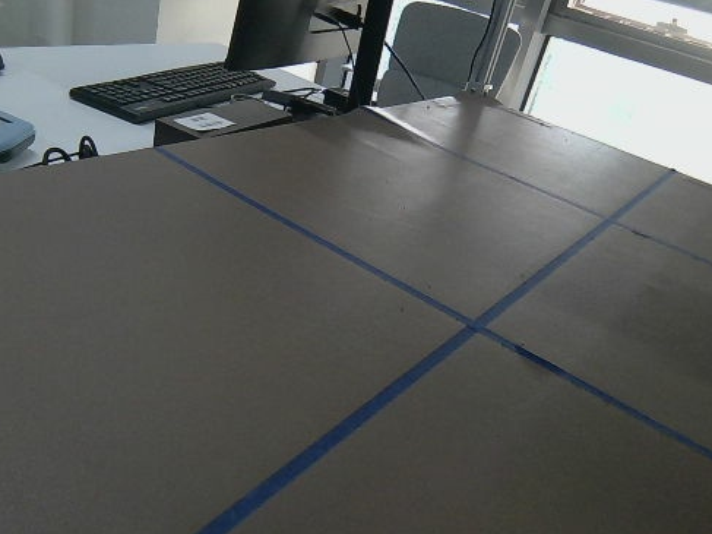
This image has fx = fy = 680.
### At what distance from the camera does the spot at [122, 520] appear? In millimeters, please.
Looks like 321 millimeters.

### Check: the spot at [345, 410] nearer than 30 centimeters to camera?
no

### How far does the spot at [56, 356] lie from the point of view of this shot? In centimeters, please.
40.9 centimeters, roughly.

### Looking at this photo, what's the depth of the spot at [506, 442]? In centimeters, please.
Roughly 44.2 centimeters.

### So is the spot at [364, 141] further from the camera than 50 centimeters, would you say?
yes

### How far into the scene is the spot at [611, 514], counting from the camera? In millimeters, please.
About 407 millimeters.

